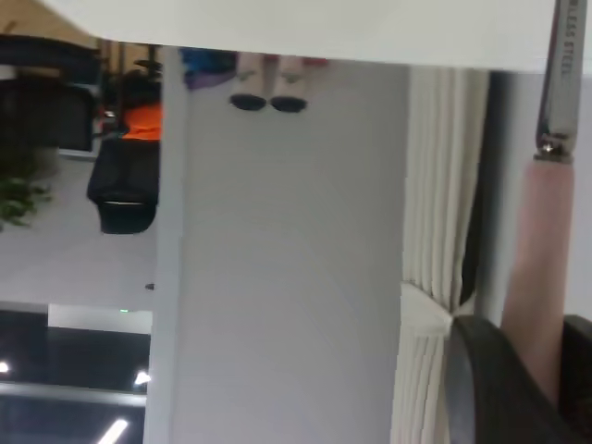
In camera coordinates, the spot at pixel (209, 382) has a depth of 1.40 meters.
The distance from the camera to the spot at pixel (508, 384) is 0.10 meters.
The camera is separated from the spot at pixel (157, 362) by 1.40 meters.
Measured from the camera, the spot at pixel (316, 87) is 1.37 meters away.
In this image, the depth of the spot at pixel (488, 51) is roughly 0.51 meters.
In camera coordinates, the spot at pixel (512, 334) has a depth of 0.12 meters.
